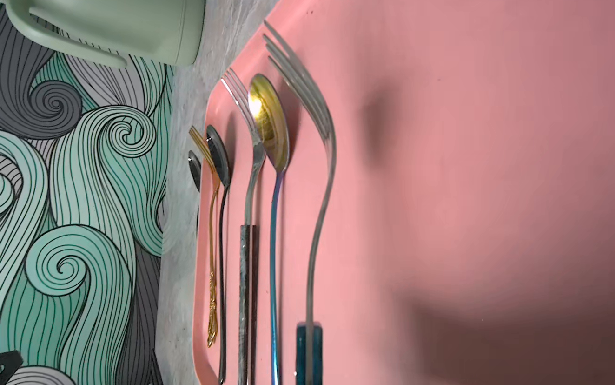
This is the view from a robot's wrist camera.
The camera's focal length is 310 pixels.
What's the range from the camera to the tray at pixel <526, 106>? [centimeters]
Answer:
7.3 cm
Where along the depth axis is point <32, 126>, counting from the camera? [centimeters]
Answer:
61.9 cm
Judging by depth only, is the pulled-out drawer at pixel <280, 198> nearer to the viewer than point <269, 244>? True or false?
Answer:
not found
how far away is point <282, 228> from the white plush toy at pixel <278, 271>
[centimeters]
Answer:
not in frame
